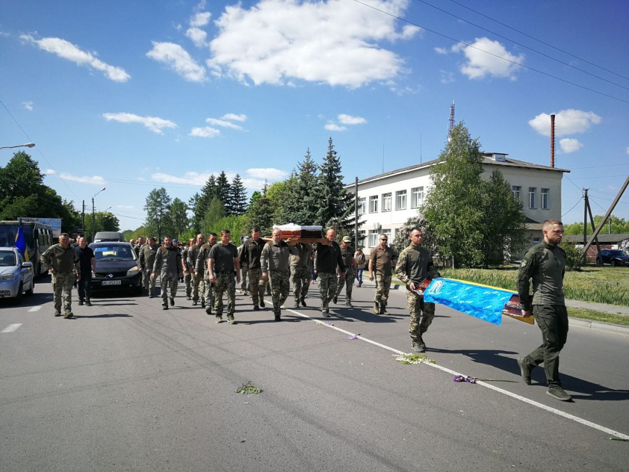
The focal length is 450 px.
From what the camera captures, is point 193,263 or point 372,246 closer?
point 193,263

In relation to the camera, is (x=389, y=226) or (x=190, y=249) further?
(x=389, y=226)

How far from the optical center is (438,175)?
32.9m

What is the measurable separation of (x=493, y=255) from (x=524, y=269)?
27575 mm

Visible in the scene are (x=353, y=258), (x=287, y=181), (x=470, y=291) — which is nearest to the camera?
(x=470, y=291)

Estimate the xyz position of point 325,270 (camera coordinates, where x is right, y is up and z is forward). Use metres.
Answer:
(0.26, -0.85, 11.16)

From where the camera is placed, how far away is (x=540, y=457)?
375 centimetres

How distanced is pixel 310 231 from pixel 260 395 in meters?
6.68

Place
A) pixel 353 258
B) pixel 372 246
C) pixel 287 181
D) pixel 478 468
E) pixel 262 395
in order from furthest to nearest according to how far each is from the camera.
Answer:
pixel 287 181 > pixel 372 246 > pixel 353 258 > pixel 262 395 > pixel 478 468

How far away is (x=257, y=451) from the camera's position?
383 cm

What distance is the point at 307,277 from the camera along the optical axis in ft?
42.4

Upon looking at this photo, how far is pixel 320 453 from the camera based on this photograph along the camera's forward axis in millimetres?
3795

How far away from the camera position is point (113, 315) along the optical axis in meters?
11.2

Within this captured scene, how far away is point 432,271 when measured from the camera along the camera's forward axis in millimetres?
7488

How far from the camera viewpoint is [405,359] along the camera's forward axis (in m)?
6.79

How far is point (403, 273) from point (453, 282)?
2.98 ft

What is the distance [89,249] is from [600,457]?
43.8 ft

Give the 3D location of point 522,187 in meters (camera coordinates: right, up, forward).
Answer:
(18.97, 4.38, 41.31)

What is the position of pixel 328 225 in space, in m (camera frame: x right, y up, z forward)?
(1.00, 0.76, 33.44)

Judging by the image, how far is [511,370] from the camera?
20.9 feet

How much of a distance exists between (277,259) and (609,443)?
24.1ft

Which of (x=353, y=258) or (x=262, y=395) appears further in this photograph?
(x=353, y=258)

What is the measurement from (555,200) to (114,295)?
132 feet
